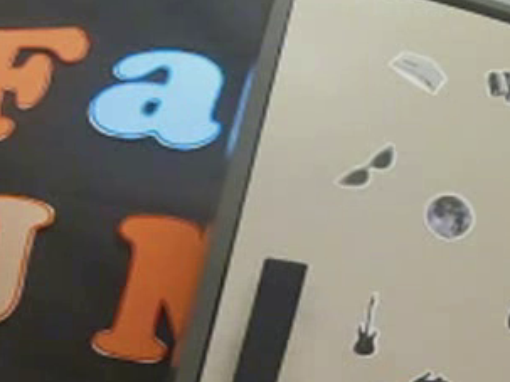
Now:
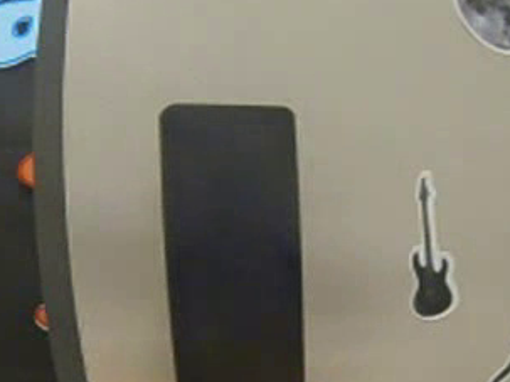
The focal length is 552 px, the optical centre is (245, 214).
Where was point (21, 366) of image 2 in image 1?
[67, 379]
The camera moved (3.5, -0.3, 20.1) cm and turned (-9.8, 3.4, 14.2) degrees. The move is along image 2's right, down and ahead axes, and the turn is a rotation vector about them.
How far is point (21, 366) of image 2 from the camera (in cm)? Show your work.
Same point in image 1: (67, 379)
Lens distortion: too large to triangulate
Depth: about 74.7 cm
